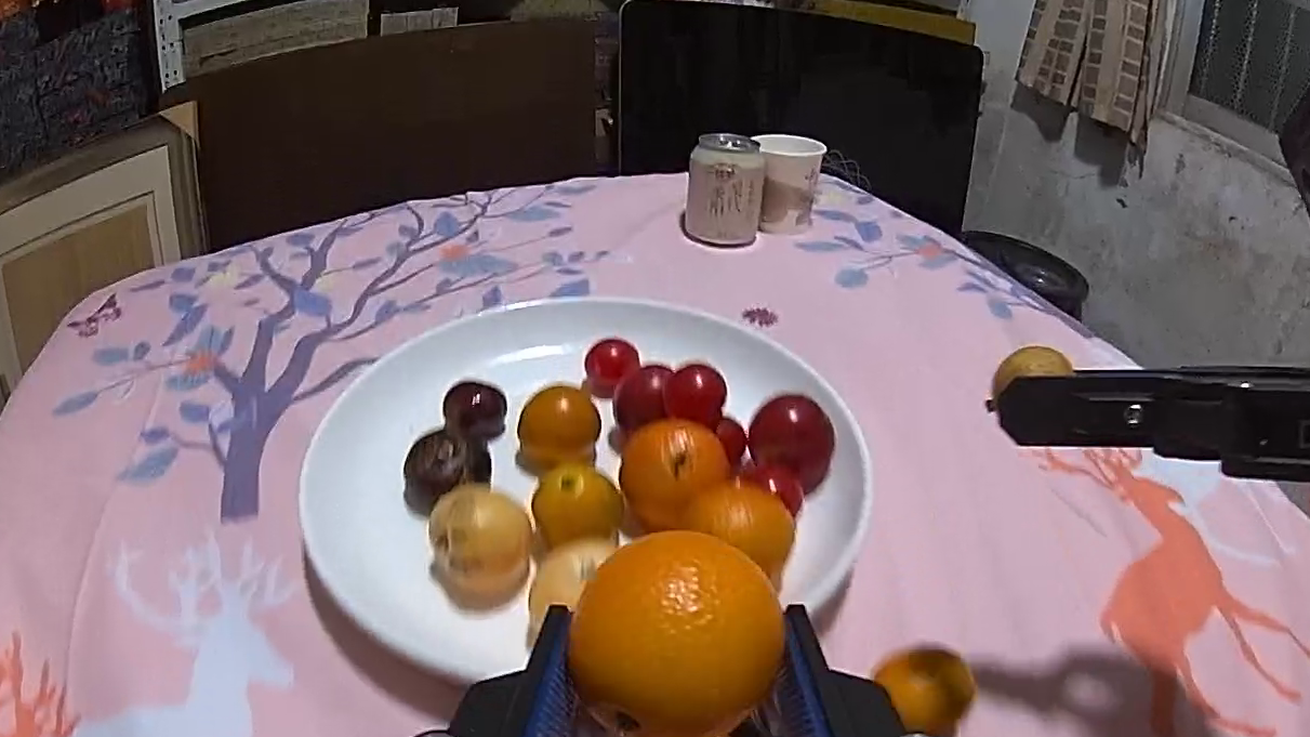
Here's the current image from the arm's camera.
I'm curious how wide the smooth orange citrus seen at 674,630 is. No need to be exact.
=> approx. 35 mm
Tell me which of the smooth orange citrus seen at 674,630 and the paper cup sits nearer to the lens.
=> the smooth orange citrus
